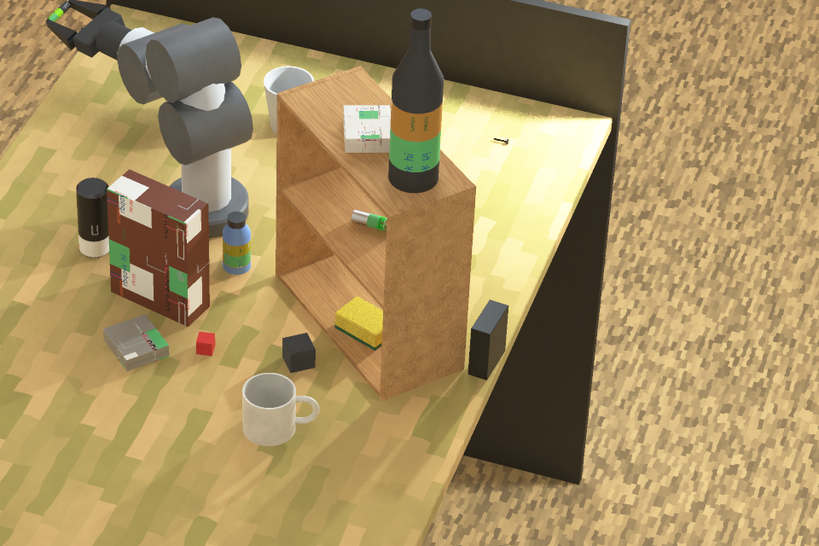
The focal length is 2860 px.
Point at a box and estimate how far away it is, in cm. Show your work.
Location: (367, 128)
Endpoints: (344, 128), (389, 128)
Size in the image = 389 - 344 = 45 px
Actual size ≈ 6.9 cm
Distance = focal length · actual size / size in the image = 2860 · 6.9 / 45 = 438.5 cm
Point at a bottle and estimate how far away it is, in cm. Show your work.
Location: (416, 113)
Endpoints: (392, 99), (442, 102)
Size in the image = √((442 - 392)² + (102 - 99)²) = 50 px
Actual size ≈ 7.4 cm
Distance = focal length · actual size / size in the image = 2860 · 7.4 / 50 = 423.3 cm
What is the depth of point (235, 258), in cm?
468.0
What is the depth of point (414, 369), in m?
4.48
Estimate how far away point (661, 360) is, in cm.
594.2
